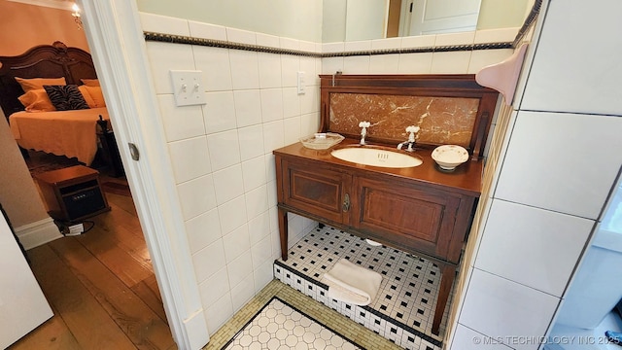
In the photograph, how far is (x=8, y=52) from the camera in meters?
3.39

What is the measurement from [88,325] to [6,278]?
1.37 feet

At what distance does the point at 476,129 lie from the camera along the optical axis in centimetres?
121

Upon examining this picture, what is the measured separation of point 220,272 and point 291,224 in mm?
570

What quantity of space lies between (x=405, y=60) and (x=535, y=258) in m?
1.10

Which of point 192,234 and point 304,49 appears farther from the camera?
point 304,49

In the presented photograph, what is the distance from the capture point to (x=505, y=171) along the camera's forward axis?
1.99 ft

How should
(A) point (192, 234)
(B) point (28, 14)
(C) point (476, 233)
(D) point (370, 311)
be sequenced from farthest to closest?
(B) point (28, 14), (D) point (370, 311), (A) point (192, 234), (C) point (476, 233)

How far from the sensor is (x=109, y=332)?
126cm

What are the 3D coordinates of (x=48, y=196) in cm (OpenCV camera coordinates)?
(-225, 19, 214)

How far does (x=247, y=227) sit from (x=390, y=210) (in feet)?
2.39

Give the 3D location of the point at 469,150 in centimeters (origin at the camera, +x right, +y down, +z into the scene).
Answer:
(79, -12, 125)

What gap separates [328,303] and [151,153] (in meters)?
1.17

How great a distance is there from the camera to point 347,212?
1.20 m

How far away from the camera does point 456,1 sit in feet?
3.92

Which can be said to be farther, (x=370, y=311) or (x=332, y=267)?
(x=332, y=267)

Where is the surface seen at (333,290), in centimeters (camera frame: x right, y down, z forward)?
(12, 62, 135)

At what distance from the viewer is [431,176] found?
99 cm

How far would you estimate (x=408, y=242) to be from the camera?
3.53 feet

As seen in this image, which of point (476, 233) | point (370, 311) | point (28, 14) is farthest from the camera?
point (28, 14)

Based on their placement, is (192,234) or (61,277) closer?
(192,234)

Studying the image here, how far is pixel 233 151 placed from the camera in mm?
1140

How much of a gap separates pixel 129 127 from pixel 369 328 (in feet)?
4.51
